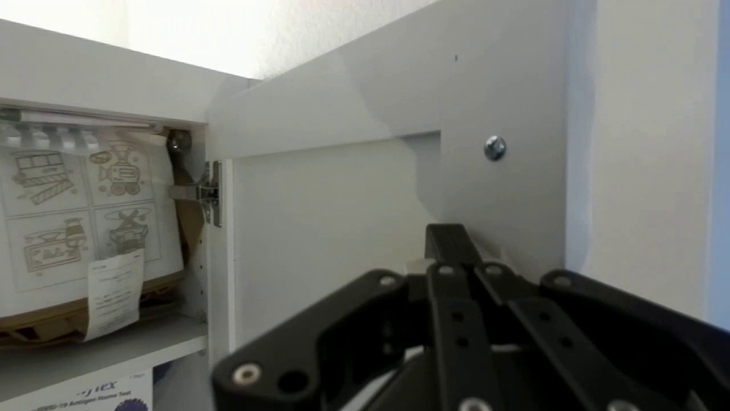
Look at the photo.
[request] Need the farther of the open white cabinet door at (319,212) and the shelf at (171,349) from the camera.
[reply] The shelf.
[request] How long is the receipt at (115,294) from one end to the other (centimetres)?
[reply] 7.9 cm.
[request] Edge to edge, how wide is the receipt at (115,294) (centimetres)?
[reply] 4.9 cm.
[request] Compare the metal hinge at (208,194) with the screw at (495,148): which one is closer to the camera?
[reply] The screw.
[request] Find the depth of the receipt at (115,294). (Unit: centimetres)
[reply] 42.3 cm.
